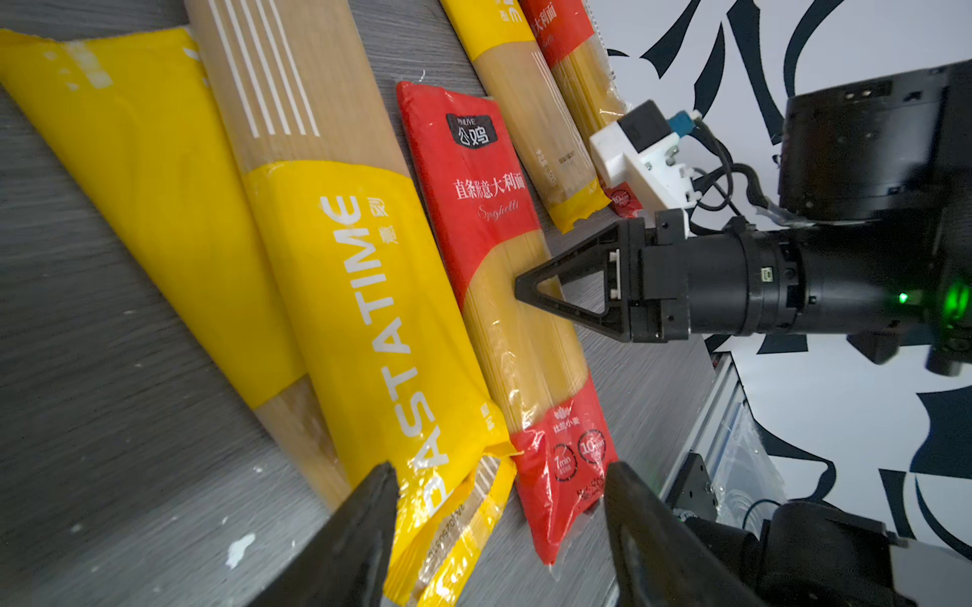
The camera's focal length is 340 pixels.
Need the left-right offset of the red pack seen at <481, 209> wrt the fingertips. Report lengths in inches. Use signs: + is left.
0.3
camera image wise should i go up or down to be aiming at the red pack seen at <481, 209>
up
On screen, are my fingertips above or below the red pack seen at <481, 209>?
below
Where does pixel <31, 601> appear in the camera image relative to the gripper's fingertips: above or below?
below
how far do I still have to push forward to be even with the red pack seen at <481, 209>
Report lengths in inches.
6.4
